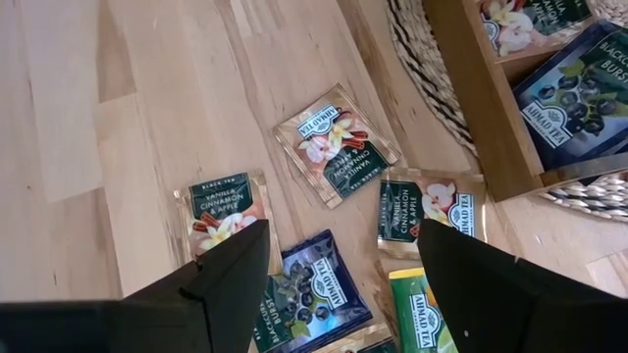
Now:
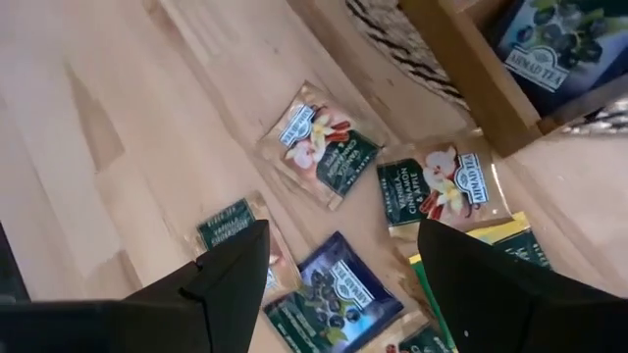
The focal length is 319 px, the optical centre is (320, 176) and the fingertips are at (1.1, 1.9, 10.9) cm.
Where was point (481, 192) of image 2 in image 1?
[468, 231]
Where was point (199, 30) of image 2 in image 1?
[249, 6]
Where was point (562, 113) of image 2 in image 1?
[565, 170]
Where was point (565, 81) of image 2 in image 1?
[566, 142]
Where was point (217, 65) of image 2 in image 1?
[256, 42]
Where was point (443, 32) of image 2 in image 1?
[476, 78]
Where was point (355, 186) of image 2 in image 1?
[357, 193]
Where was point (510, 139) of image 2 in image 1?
[510, 185]
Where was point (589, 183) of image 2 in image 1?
[559, 249]
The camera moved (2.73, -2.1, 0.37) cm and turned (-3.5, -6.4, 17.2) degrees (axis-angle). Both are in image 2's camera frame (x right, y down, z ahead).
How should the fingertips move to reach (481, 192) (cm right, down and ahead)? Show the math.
Match in image 1: (468, 231)
Lens distortion: small
Corrected for the turn = (468, 231) rotated by (3.5, 6.4, -17.2) degrees = (520, 160)
Parallax in x = 520 - 481 = 39 px
Pixels from centre = 520 - 320 = 200 px
Depth = (focal length * move right - pixels from centre * move ahead) / parallax = (319 * 2.73 - 200 * 0.37) / 39 = (870.87 - 74) / 39 = 796.87 / 39 = 20.4 cm
Right of the camera = (x - centre x) * depth / focal length = (481 - 320) * 20.4 / 319 = 10.3 cm
Down from the camera = (y - centre y) * depth / focal length = (192 - 176) * 20.4 / 319 = 1.0 cm
From the fingertips = (right, down, depth) - fingertips = (10.3, 1.0, 20.4) - (1.1, 1.9, 10.9) = (9.2, -0.9, 9.5) cm
Would the fingertips close on that exact spot? no
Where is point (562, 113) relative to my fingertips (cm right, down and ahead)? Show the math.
Match in image 1: (565, 170)
Lens distortion: small
Corrected for the turn = (565, 170) rotated by (3.5, 6.4, -17.2) degrees = (612, 63)
Parallax in x = 612 - 562 = 50 px
Pixels from centre = 612 - 320 = 292 px
Depth = (focal length * move right - pixels from centre * move ahead) / parallax = (319 * 2.73 - 292 * 0.37) / 50 = (870.87 - 108.04) / 50 = 762.83 / 50 = 15.3 cm
Right of the camera: about 11.8 cm
Down from the camera: about -3.1 cm
From the fingertips = (right, down, depth) - fingertips = (11.8, -3.1, 15.3) - (1.1, 1.9, 10.9) = (10.7, -5.0, 4.4) cm
Would the fingertips close on that exact spot? no
